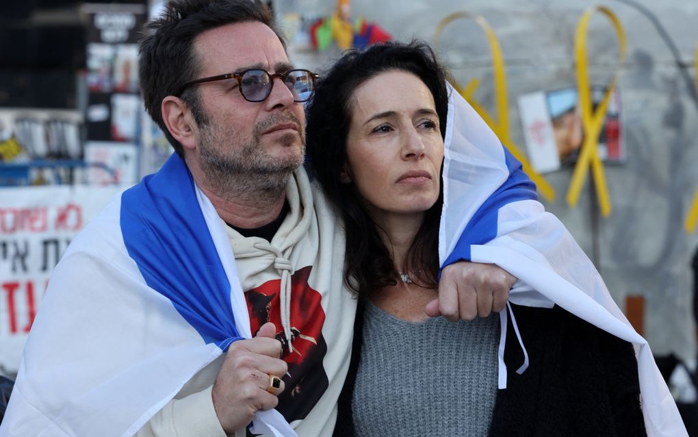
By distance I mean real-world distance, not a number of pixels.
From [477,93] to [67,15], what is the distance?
11.7 feet

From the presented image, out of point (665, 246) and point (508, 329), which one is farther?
point (665, 246)

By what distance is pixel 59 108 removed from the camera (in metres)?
6.73

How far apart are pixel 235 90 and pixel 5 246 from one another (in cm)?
290

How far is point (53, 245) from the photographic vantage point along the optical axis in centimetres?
488

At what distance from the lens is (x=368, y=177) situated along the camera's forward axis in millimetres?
2654

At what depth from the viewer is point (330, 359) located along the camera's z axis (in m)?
2.43

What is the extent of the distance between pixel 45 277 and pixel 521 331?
3.38m

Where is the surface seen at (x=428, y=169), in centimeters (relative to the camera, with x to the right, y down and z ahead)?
(25, -16, 257)

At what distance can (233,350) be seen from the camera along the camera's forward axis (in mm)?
2154

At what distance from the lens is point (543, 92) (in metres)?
6.16

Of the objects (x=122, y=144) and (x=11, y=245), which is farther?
(x=122, y=144)

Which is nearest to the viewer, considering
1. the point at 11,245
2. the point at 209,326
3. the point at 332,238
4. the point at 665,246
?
the point at 209,326

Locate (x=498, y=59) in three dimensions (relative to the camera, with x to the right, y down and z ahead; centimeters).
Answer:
(112, -118, 600)

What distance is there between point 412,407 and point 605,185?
13.7 ft

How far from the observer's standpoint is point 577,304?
2.25m

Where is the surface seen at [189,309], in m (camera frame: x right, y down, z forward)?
(-0.45, 0.25, 2.25)

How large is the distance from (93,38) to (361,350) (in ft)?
15.2

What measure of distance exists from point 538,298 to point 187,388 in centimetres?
104

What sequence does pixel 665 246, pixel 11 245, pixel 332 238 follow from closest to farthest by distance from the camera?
pixel 332 238
pixel 11 245
pixel 665 246

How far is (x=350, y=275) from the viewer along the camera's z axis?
2.59 meters

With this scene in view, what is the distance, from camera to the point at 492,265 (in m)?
2.31

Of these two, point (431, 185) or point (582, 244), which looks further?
point (582, 244)
